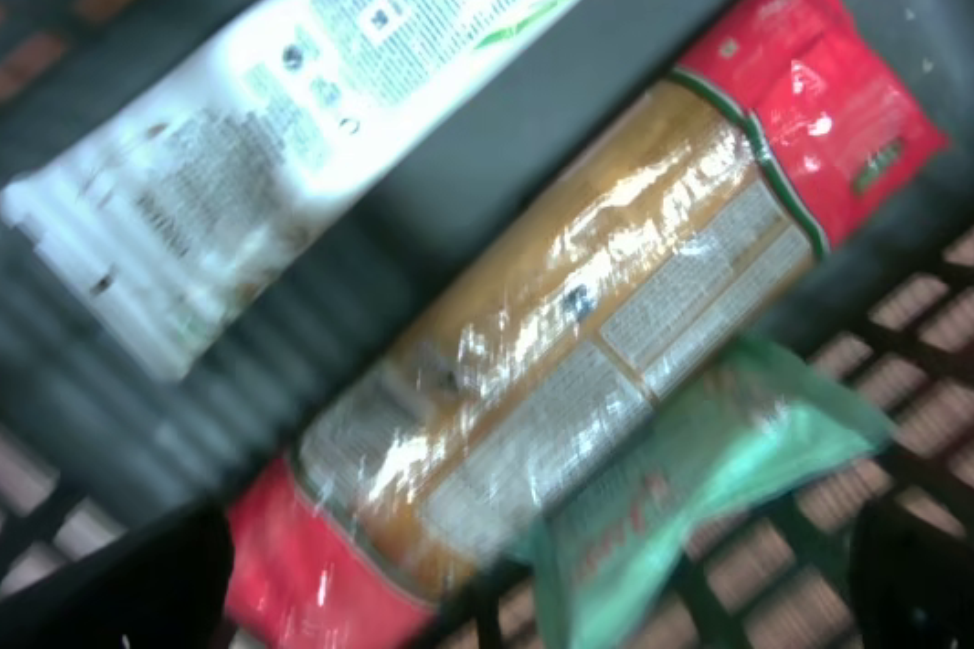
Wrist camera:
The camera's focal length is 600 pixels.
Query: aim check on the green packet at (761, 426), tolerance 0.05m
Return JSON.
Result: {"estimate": false}
